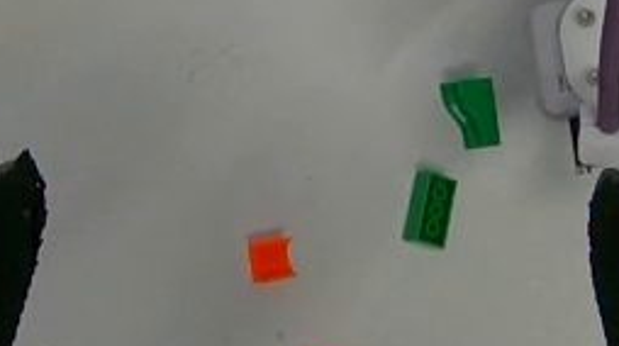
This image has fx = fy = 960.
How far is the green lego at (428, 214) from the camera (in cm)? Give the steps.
Physical size ≈ 3.2 cm
Edges: (422, 245), (438, 173)
Size in the image = √((438 - 422)² + (245 - 173)²) = 74 px
Distance from the camera = focal length · physical size / size in the image = 960 · 3.2 / 74 = 41.5 cm
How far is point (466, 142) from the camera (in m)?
0.442
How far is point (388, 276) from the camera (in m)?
0.413
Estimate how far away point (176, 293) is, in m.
0.366
